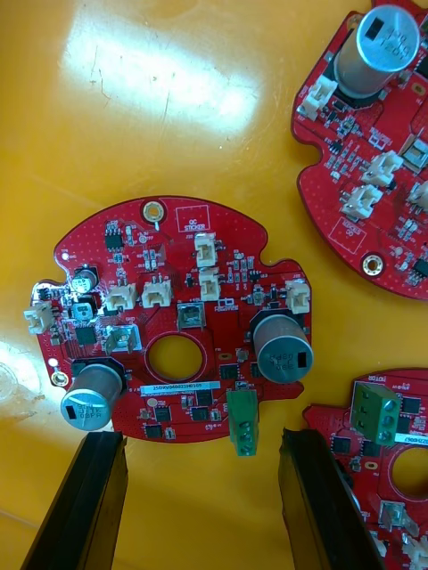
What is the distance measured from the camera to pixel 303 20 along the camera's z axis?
0.105 m

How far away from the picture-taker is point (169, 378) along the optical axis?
0.405 ft

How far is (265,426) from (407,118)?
0.112 m

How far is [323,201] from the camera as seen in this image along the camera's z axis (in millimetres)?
101

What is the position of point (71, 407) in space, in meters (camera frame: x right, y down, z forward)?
(-0.041, 0.040, 0.106)

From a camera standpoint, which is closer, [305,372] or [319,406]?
[305,372]

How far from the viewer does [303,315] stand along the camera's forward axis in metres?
0.111

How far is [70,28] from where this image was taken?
0.109 m

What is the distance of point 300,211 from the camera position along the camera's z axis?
11.5 cm

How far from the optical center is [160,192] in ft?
0.381

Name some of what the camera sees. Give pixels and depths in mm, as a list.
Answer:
- circuit board (169, 293): 106 mm

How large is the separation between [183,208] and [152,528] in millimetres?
129

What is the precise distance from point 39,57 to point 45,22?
10mm

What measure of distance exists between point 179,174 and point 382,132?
6.2 cm

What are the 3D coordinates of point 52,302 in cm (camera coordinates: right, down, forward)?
(-4.9, 0.8, 11.2)

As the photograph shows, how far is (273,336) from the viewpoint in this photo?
9.9cm
